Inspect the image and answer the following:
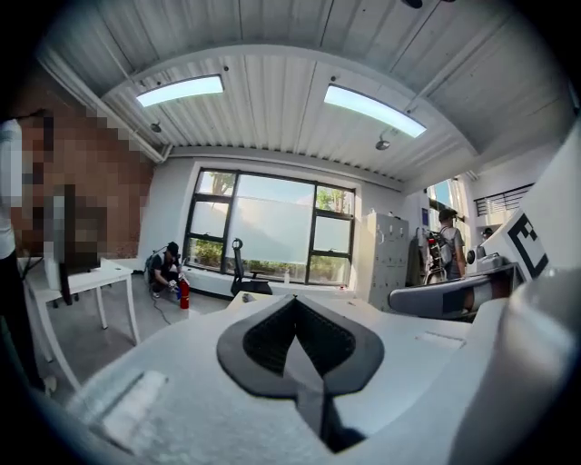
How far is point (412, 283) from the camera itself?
2.202 meters

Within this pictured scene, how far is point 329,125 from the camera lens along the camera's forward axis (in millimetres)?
1613

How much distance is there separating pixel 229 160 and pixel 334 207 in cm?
231.6

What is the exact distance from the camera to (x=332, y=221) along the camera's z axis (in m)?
2.740

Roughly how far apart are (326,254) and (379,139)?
2212 millimetres

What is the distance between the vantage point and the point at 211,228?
249.3 centimetres

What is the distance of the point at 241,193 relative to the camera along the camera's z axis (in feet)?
8.612

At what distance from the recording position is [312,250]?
2.621m

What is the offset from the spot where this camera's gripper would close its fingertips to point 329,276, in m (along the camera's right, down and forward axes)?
(0.766, 0.914, 2.558)

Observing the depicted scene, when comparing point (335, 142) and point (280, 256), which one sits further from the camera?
point (280, 256)

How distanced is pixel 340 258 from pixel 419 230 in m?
1.954

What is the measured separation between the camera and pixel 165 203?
212.3 cm

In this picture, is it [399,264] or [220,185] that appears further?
[220,185]

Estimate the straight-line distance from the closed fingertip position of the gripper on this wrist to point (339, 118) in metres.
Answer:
2.114

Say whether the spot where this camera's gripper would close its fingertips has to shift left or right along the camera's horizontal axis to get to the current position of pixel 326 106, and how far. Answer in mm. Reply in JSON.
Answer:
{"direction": "right", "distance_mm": 407}

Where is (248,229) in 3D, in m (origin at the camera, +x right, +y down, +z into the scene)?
(-0.852, -0.004, 2.578)

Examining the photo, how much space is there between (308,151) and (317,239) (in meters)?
1.677

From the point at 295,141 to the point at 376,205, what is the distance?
79.63 inches

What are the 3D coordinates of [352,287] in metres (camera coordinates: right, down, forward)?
(1.159, 1.114, 2.386)

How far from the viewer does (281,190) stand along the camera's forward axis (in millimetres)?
2713

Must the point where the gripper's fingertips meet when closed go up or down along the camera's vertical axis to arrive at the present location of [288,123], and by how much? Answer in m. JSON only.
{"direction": "up", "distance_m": 1.580}

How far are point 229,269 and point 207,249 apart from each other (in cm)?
61.2

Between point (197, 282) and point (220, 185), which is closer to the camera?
point (197, 282)

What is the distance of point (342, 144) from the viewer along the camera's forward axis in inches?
77.10

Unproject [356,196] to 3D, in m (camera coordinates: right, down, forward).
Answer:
(1.385, -0.712, 2.759)
